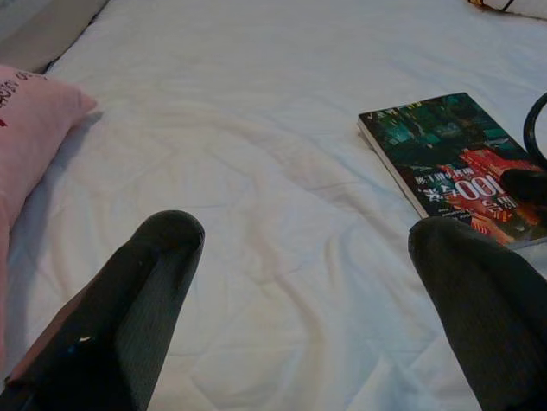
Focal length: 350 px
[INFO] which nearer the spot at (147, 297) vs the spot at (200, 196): the spot at (147, 297)
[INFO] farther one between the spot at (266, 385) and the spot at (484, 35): the spot at (484, 35)
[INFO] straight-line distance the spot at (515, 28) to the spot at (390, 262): 46.7 cm
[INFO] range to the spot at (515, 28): 51.9 cm
